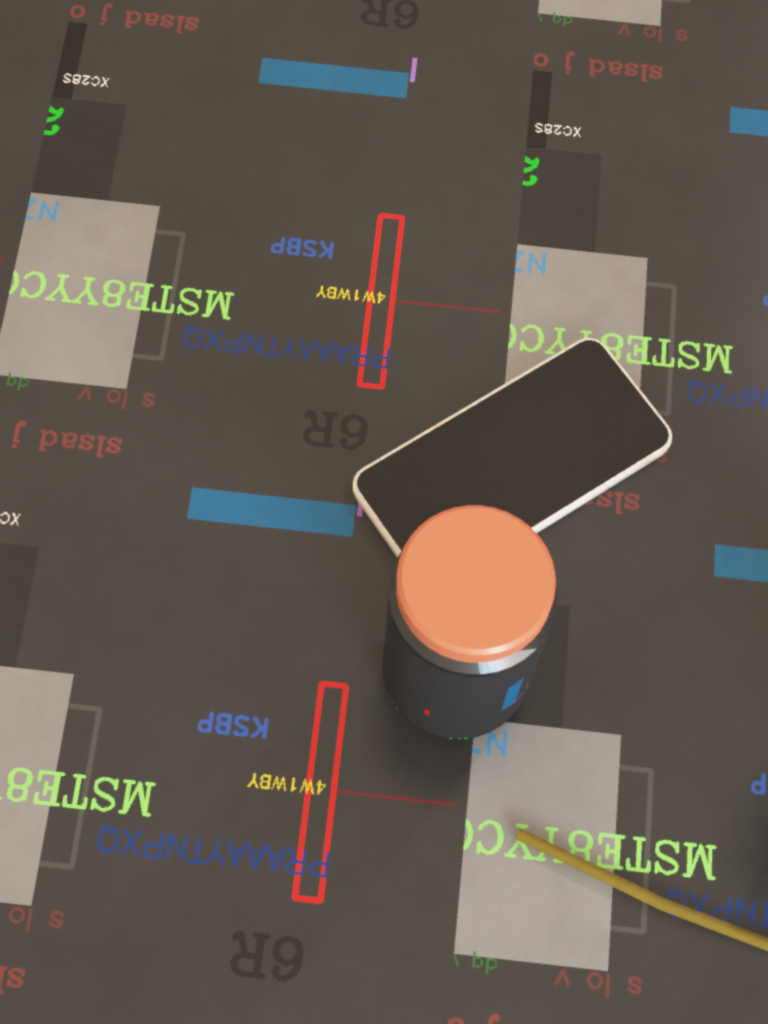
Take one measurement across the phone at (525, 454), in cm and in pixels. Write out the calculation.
True size ~ 16.0 cm
Edge pixels: (384, 538), (638, 388)
Apparent size = sqrt((638 - 384)**2 + (538 - 388)**2) = 295 px
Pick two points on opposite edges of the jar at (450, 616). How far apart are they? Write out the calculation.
True size ~ 7.0 cm
Edge pixels: (388, 596), (542, 647)
Apparent size = sqrt((542 - 388)**2 + (647 - 596)**2) = 162 px
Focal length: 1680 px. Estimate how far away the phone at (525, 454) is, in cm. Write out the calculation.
Distance = focal length * true size / apparent size = 1680 * 16.0 / 295 = 91.1 cm
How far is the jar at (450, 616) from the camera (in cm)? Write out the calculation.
Distance = focal length * true size / apparent size = 1680 * 7.0 / 162 = 72.6 cm
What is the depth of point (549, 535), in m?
0.871
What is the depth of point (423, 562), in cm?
71.7
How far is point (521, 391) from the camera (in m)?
0.892
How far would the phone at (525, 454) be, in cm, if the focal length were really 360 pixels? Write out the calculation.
Distance = focal length * true size / apparent size = 360 * 16.0 / 295 = 19.5 cm
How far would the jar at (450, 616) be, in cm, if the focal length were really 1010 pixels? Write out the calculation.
Distance = focal length * true size / apparent size = 1010 * 7.0 / 162 = 43.6 cm
